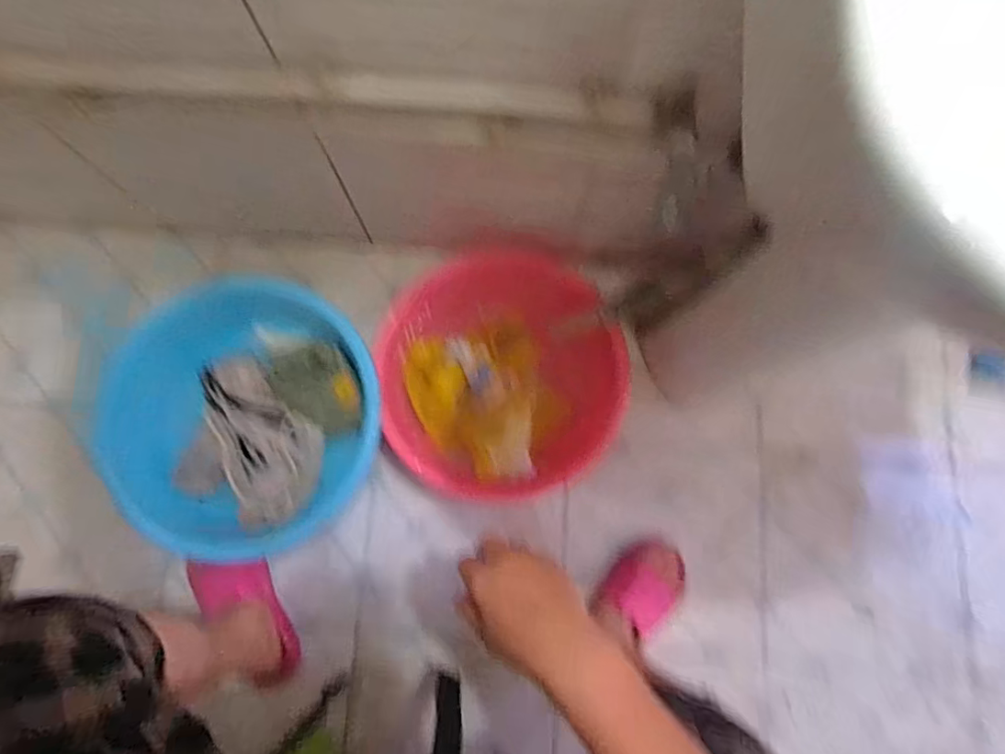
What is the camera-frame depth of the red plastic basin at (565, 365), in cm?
80.8
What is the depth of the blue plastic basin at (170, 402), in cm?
79.3
